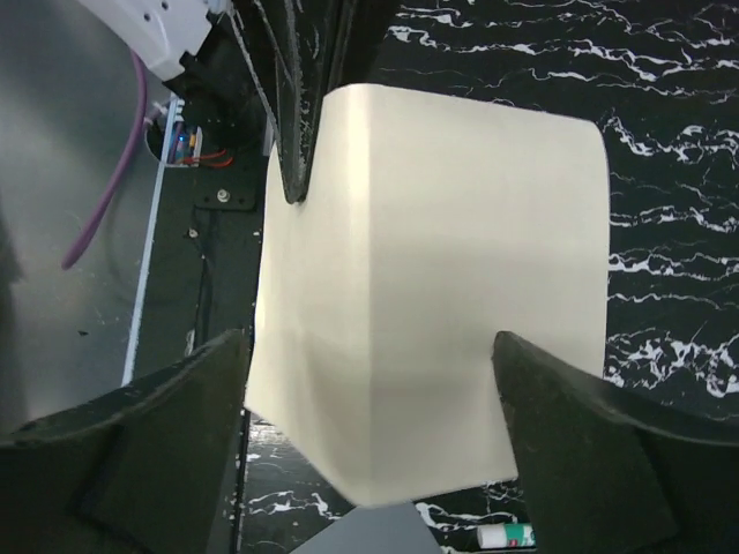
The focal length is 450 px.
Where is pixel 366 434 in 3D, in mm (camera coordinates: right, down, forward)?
(-2, 46, 137)

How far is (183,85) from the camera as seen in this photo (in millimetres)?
407

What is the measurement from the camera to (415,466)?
0.14m

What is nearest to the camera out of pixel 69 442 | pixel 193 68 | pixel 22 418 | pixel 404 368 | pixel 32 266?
pixel 69 442

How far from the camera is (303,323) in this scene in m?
0.17

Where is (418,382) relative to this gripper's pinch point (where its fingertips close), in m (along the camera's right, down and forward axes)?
(0.016, 0.012, -0.008)

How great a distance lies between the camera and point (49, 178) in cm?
51.8

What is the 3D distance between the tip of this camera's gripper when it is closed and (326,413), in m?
0.03

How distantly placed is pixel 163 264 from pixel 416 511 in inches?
14.62

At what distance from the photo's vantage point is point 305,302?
0.16 m

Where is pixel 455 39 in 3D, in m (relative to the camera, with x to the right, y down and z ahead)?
(0.105, -0.312, 0.578)

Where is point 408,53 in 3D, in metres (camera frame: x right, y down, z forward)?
(0.043, -0.290, 0.571)

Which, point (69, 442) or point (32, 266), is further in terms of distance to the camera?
point (32, 266)

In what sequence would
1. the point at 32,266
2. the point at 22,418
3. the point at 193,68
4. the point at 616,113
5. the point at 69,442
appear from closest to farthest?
the point at 69,442 < the point at 193,68 < the point at 22,418 < the point at 32,266 < the point at 616,113

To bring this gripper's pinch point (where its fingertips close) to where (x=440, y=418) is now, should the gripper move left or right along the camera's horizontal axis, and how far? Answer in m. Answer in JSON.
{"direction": "right", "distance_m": 0.023}

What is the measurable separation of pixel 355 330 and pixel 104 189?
502 mm

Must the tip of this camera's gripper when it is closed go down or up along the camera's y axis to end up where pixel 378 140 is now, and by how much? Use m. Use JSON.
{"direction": "up", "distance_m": 0.060}

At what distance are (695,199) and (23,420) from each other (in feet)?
2.56

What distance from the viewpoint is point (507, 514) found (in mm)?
449

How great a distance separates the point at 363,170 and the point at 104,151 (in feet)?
1.71

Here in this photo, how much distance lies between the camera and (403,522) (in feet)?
1.46

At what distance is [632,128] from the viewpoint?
55.5 centimetres

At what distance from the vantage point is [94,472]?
0.07 m

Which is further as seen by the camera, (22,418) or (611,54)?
(611,54)

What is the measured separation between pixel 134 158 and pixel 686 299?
65.6 cm

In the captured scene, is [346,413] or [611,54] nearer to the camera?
[346,413]

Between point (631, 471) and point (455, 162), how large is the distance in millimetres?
98
